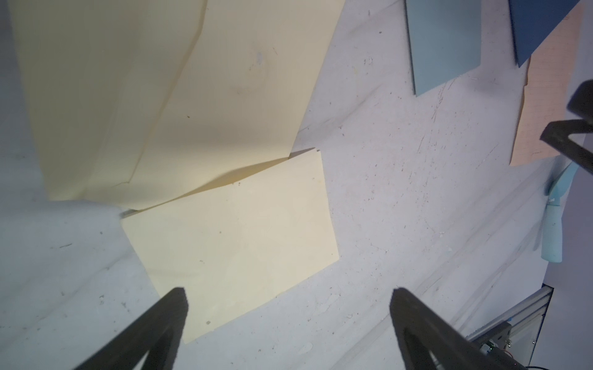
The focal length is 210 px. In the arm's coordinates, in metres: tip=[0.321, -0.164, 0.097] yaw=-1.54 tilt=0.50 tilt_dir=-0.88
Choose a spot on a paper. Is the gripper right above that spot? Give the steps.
Paper: pixel (235, 242)
Spot straight below the gripper: (253, 233)
Offset right in the image: about -0.013 m
Offset up in the image: about -0.005 m
Image right, in the arm's axes = (cos(yaw), sin(yaw)) = (cos(-1.54), sin(-1.54)) = (0.031, -1.000)
Image up, in the arm's axes = (-sin(yaw), cos(yaw)) = (1.000, 0.031)
Move = offset right * image right + offset up * image up = -0.013 * (0.031, -1.000) + (-0.005) * (1.000, 0.031) = (-0.005, 0.013) m
Goal = tip + move = (0.321, -0.164) + (-0.005, 0.013) = (0.316, -0.151) m
Distance to move = sqrt((-0.005)^2 + 0.013^2) = 0.014 m
Lined up (within 0.02 m)? 0.014 < 0.02, so yes
